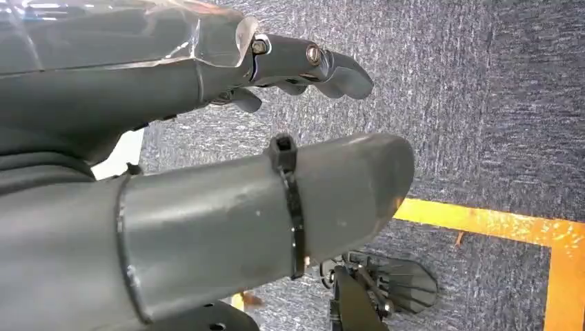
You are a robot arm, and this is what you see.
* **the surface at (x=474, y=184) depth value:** 21 in.
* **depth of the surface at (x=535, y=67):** 19 in.
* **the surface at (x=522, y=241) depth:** 19 in.
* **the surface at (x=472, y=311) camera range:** 20 in.
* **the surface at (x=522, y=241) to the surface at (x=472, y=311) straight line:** 6 in.
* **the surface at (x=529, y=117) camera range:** 19 in.
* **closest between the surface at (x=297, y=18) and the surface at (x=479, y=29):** The surface at (x=479, y=29).
